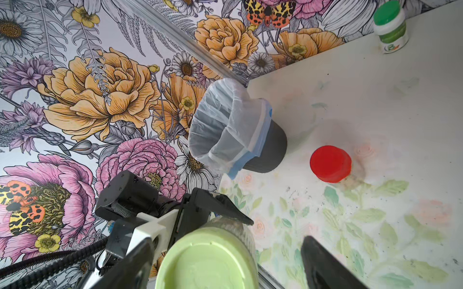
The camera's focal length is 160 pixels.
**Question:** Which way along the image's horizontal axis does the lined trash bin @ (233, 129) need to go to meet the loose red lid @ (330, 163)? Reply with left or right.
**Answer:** right

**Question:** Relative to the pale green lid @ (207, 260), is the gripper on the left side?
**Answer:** no

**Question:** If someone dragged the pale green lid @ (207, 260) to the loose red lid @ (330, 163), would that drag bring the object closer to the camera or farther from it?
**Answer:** farther

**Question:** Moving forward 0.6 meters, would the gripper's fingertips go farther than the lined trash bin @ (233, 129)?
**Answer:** yes

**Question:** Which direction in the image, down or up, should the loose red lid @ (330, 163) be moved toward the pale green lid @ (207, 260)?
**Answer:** down

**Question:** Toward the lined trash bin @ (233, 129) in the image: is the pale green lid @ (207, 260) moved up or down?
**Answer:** up

